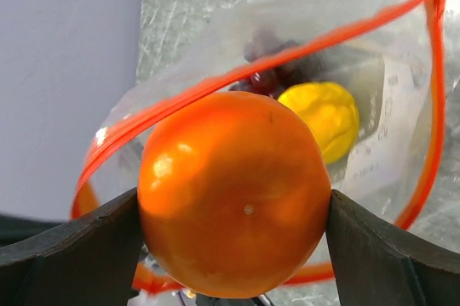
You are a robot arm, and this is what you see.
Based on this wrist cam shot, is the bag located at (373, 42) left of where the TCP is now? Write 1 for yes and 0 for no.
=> 0
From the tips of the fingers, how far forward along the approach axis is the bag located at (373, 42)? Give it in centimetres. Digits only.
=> 15.2
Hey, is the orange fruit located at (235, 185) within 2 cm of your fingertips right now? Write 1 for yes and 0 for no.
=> 0
